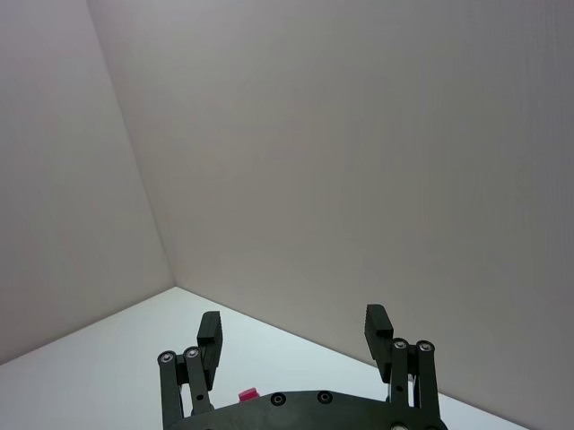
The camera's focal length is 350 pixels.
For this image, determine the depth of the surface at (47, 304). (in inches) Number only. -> 26.7
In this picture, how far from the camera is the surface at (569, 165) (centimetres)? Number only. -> 24.1
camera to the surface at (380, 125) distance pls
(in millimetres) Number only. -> 344
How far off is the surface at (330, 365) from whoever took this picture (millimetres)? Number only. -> 466
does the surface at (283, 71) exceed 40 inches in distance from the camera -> no
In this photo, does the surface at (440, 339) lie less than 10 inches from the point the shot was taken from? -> no
